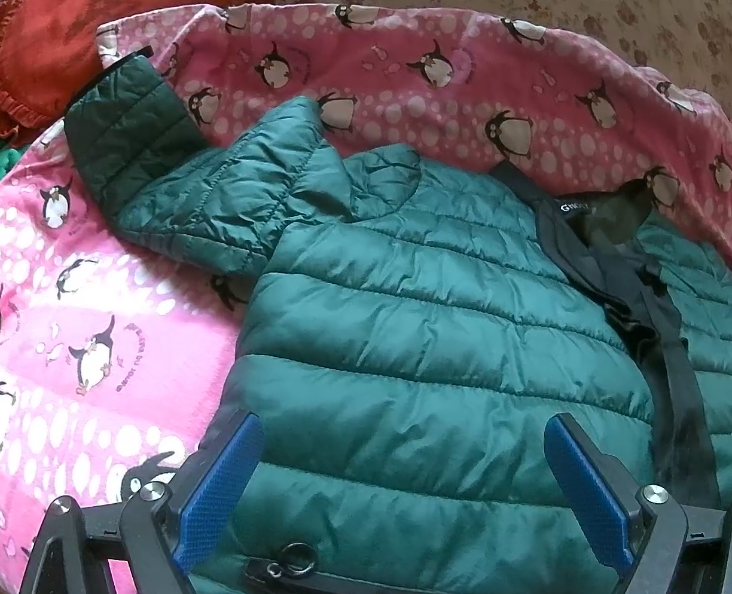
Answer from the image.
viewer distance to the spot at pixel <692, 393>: 5.5 inches.
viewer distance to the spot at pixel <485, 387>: 5.9 inches.
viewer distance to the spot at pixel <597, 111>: 12.0 inches.
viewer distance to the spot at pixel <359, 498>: 4.7 inches.
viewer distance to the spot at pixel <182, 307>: 8.4 inches.
